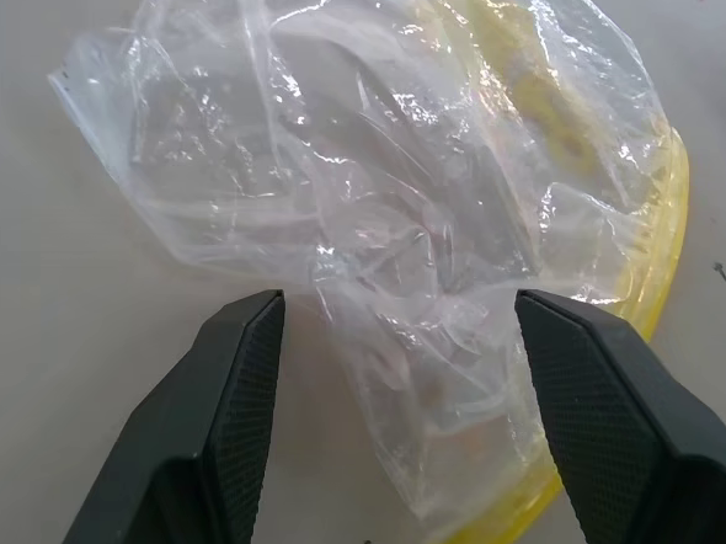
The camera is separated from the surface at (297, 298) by 10.6 centimeters.
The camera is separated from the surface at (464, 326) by 11.3 centimeters.
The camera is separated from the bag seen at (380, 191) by 12.7 centimeters.
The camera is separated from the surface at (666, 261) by 14.4 centimeters.
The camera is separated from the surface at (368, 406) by 10.2 centimeters.
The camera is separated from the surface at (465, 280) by 12.3 centimeters.
